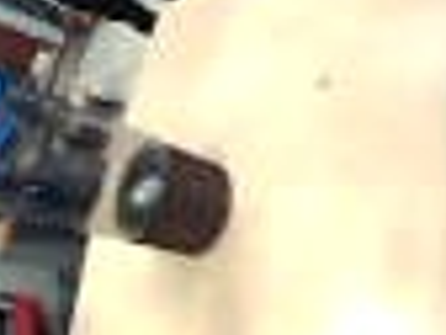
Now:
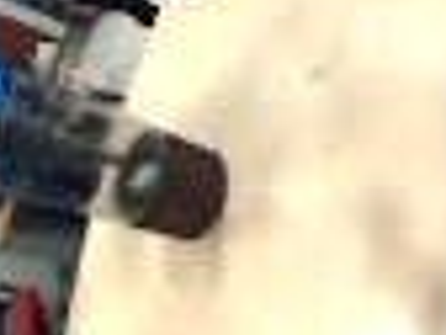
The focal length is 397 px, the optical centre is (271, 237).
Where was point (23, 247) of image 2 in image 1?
[24, 256]
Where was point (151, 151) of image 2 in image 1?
[152, 164]
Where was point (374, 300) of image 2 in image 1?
[383, 314]
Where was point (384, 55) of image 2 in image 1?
[388, 62]
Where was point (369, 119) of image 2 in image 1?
[373, 128]
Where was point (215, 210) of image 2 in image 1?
[219, 224]
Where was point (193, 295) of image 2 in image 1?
[198, 311]
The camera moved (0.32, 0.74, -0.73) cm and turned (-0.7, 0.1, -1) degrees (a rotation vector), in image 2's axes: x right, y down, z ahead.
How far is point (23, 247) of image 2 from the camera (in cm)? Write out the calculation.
In image 1: (24, 256)
Lens distortion: too large to triangulate
Depth by eye ≈ 249.1 cm
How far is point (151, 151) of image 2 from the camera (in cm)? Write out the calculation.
In image 1: (152, 164)
Lens distortion: too large to triangulate
Depth by eye ≈ 37.8 cm
